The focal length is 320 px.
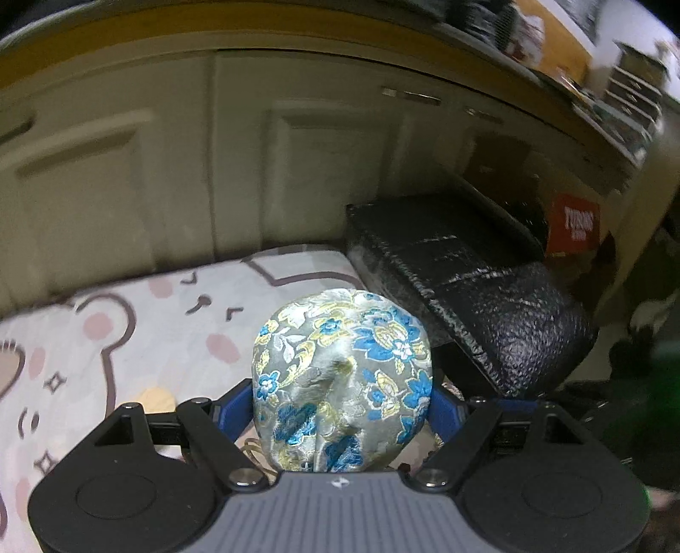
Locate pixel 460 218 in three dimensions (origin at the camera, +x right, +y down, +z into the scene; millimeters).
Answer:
(192, -116, 450)

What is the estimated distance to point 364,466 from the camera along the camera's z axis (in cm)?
10.3

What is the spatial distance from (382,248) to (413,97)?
0.23 m

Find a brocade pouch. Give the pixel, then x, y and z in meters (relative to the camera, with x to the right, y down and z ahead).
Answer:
(342,379), at (0.003, 0.028, 0.104)

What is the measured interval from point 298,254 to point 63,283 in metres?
0.37

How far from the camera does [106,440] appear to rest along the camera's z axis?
0.216 feet

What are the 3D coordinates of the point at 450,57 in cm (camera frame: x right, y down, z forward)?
(16.0, -32.4, 32.5)

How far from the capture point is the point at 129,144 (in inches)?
11.27

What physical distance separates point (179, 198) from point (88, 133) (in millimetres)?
155

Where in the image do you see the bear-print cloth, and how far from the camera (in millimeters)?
(128, 332), 331 millimeters

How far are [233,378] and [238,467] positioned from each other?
0.27 m

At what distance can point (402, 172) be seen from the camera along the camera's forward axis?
48.2 cm

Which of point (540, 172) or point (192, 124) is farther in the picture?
point (540, 172)

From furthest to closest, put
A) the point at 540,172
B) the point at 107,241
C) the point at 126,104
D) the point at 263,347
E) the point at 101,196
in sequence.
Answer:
the point at 540,172 → the point at 107,241 → the point at 101,196 → the point at 126,104 → the point at 263,347

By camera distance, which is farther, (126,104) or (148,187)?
(148,187)

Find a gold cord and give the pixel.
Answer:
(250, 452)

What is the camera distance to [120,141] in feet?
0.91

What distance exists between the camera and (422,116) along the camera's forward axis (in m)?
0.42

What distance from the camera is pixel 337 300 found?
0.418 ft

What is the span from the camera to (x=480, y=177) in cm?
55.3
